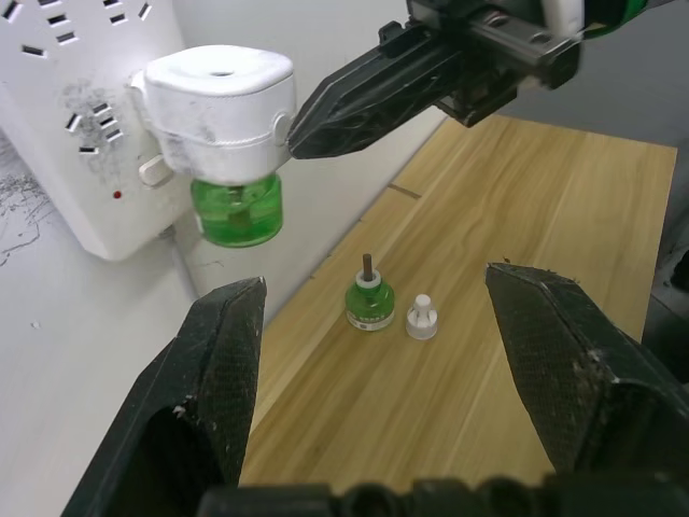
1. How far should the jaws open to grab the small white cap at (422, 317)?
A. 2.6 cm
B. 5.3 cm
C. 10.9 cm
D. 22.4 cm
A. 2.6 cm
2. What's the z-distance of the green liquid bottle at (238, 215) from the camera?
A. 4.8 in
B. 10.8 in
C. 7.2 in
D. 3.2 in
C. 7.2 in
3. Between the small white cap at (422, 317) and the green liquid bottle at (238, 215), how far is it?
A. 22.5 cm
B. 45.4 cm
A. 22.5 cm
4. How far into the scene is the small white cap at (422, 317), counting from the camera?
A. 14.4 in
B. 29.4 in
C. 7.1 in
A. 14.4 in
